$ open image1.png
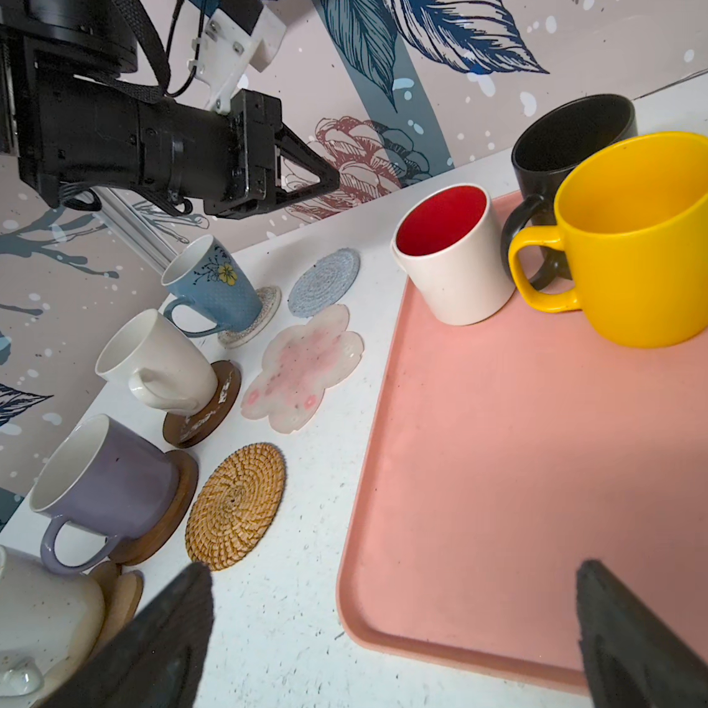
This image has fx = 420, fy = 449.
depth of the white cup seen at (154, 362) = 17 in.
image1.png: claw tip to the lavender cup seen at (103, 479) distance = 14 in.
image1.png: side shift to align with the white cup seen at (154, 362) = Left 9 in.
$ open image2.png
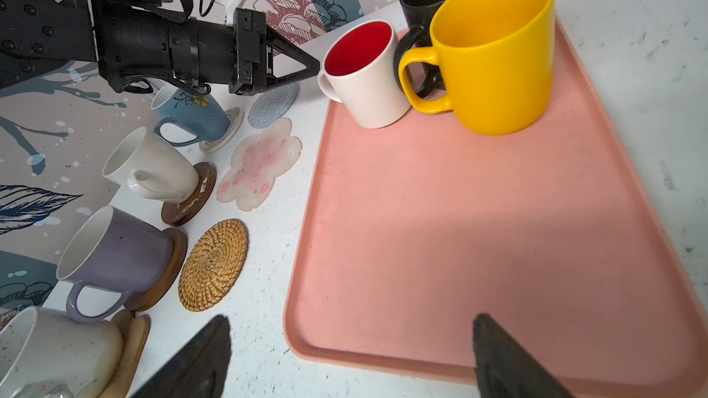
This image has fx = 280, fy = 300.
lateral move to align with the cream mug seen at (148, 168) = Left 11 in.
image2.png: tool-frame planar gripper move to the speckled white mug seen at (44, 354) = Left 12 in / down 7 in.
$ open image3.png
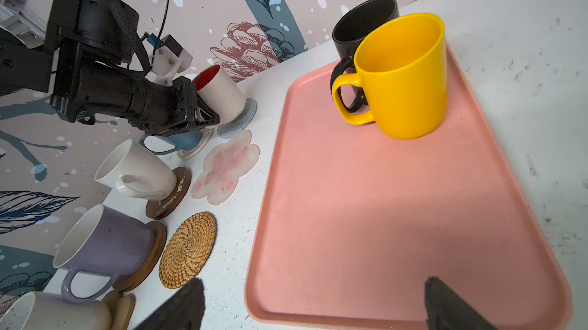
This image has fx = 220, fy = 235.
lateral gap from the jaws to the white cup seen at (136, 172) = Left 12 in.
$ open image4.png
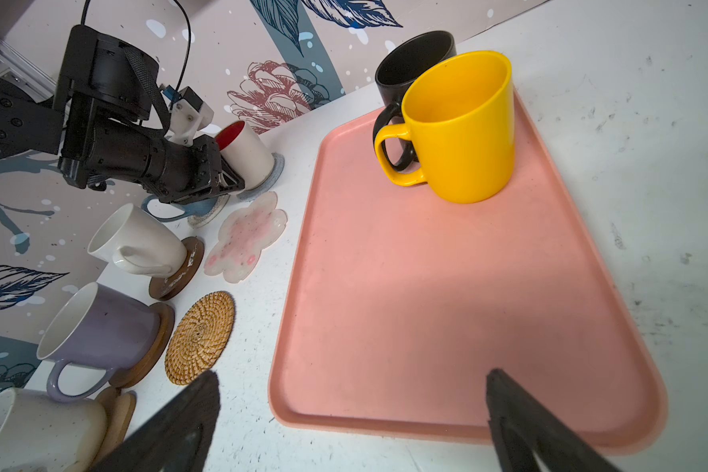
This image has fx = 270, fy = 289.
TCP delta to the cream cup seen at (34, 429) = Left 12 in / down 8 in / forward 4 in.
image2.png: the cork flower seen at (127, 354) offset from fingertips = Left 11 in / down 10 in / forward 6 in.
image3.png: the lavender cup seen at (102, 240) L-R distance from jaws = Left 12 in.
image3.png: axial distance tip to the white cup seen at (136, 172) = 11 in.
